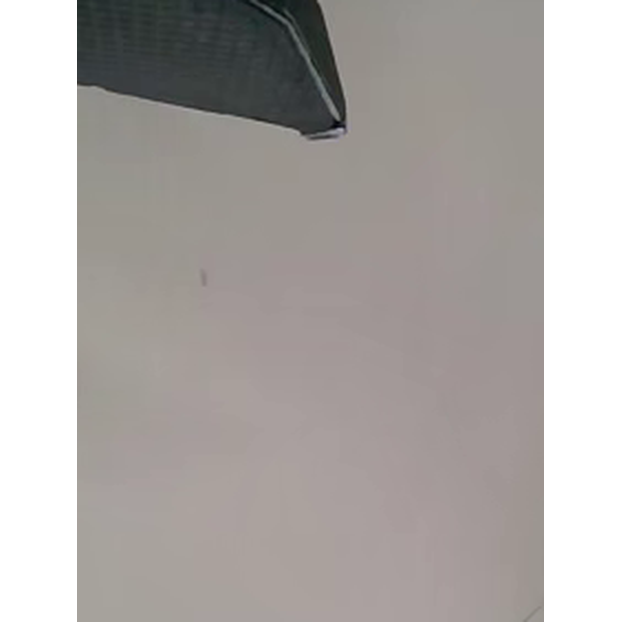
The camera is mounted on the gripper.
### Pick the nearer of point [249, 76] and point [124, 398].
point [249, 76]

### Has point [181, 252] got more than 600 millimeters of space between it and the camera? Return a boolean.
false

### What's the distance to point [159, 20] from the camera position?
~74 millimeters

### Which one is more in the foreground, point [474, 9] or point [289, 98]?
point [289, 98]

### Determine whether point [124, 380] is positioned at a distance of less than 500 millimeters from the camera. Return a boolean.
true

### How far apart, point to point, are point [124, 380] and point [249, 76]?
~165 millimeters

